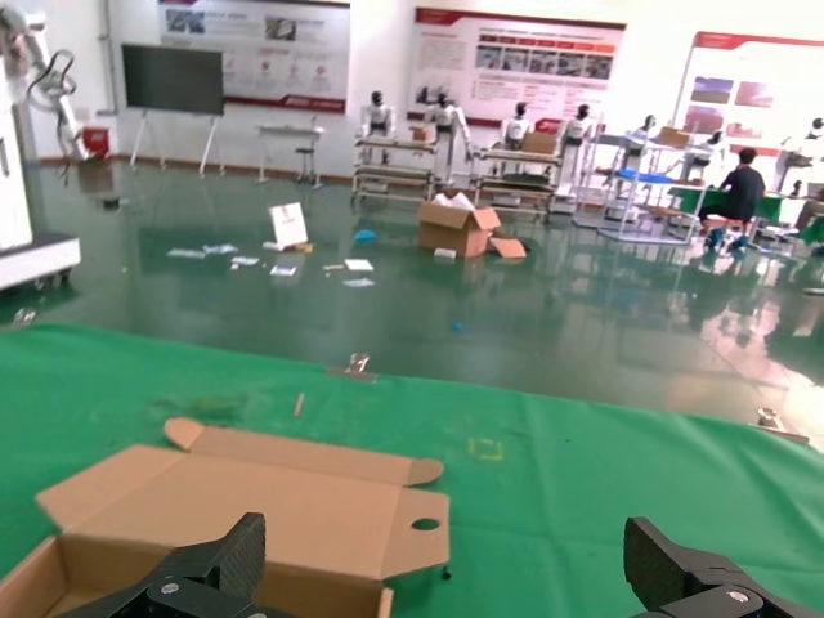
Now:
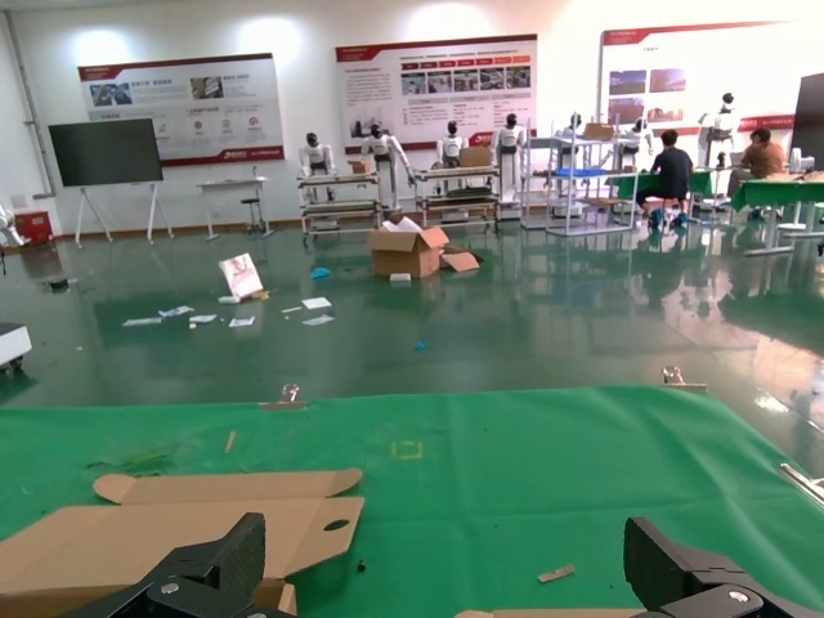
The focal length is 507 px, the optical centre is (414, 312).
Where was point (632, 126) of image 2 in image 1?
[708, 138]
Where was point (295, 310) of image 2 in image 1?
[336, 269]
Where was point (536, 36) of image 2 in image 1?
[625, 26]
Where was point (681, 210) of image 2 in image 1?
[743, 233]
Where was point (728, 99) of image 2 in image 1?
[817, 125]
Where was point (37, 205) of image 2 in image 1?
[99, 121]
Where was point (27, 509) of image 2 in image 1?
[96, 438]
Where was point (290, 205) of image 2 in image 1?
[343, 161]
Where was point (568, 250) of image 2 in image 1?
[617, 254]
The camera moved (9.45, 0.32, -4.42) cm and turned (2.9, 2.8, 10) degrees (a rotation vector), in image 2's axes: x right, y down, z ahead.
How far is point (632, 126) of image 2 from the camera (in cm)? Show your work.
In image 1: (708, 138)
Lens distortion: small
With the camera's turn undone = (708, 138) rotated by (-2.9, -2.8, -10) degrees = (640, 126)
Parallax in x = 640 - 632 = 8 px, too small to triangulate
Estimated depth ≈ 628.8 cm
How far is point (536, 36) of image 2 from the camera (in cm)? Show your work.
In image 1: (625, 26)
Lens distortion: small
With the camera's turn undone = (625, 26) rotated by (-2.9, -2.8, -10) degrees = (543, 35)
Parallax in x = 543 - 536 = 7 px, too small to triangulate
Estimated depth ≈ 618.1 cm
